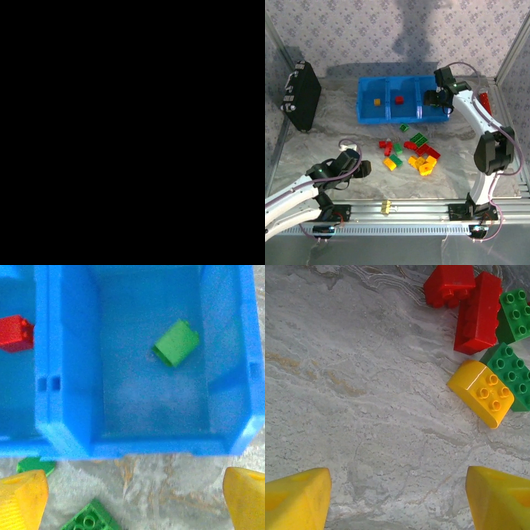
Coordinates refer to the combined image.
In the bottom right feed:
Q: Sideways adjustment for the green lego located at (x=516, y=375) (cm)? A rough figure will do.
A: right: 11
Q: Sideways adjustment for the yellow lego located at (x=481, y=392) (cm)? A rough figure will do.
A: right: 7
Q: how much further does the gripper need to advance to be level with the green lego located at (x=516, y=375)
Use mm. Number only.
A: 121
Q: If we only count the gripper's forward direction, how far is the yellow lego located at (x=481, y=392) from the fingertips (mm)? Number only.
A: 98
